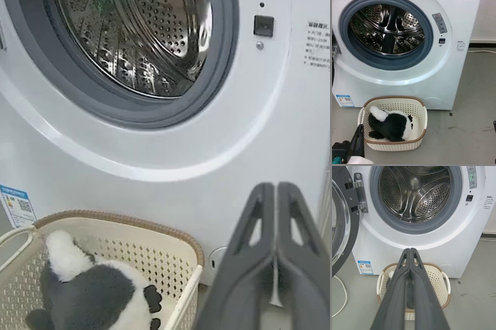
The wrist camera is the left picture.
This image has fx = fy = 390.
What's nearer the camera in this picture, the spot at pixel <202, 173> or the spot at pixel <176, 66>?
spot at pixel <202, 173>
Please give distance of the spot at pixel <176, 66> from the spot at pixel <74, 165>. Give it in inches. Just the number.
14.9
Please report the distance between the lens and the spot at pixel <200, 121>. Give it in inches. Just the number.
20.9
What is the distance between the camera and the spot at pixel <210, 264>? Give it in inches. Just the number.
25.2
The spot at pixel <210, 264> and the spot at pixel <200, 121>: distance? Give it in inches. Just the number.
9.8
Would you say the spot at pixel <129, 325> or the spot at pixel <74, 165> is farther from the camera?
spot at pixel <74, 165>
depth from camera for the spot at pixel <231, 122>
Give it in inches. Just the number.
19.8
